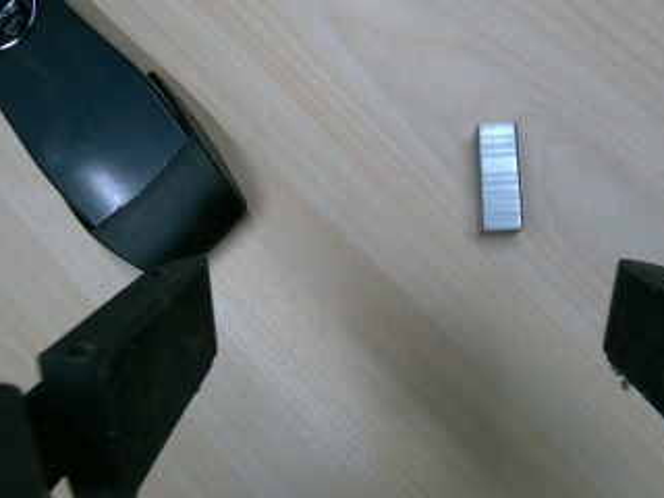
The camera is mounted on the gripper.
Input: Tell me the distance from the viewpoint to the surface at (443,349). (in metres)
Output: It's roughly 0.143 metres from the lens.
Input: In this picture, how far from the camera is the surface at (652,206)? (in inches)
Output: 5.3 inches, roughly.
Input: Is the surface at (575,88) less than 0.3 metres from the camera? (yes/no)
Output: yes
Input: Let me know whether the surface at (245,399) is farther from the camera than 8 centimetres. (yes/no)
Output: yes
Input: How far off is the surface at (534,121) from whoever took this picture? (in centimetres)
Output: Roughly 14.6 centimetres from the viewpoint.
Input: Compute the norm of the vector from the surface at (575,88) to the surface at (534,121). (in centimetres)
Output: It comes to 1.8 centimetres.
